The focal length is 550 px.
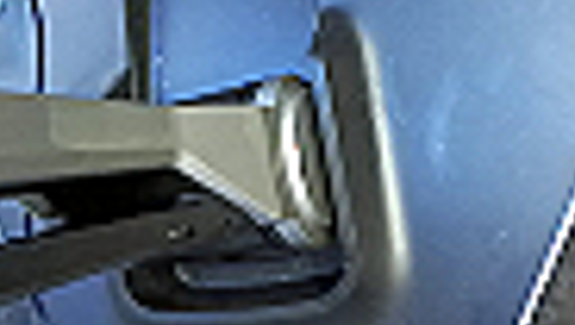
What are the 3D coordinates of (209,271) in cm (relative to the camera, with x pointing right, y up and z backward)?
(-7.0, -9.9, -49.5)

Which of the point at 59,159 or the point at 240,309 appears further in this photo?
the point at 240,309

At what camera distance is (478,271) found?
387 mm

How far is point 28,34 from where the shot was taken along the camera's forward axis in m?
0.566

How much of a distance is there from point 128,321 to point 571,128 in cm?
40.3

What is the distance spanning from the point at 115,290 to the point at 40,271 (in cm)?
28.2

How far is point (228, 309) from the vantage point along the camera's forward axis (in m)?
0.446

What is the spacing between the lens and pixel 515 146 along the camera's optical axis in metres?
0.383

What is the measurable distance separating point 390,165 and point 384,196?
2.4 centimetres

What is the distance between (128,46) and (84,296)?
0.247 meters

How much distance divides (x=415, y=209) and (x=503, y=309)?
90 mm

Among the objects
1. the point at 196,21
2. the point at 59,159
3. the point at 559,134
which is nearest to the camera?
the point at 59,159

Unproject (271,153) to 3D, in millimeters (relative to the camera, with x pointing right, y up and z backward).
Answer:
(-11, 7, -383)

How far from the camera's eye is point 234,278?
1.590 ft

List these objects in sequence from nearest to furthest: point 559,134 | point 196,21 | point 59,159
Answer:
point 59,159
point 559,134
point 196,21

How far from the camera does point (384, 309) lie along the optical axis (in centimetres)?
41.0

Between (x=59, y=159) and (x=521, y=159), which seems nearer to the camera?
(x=59, y=159)

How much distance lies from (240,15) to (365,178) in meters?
0.204

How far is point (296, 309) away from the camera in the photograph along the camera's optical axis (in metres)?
0.423

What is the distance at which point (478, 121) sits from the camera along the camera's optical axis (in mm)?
394

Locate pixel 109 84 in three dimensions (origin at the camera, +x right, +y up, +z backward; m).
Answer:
(-0.172, 0.076, -0.526)

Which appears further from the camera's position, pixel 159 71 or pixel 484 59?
pixel 159 71

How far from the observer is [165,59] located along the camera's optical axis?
0.536m
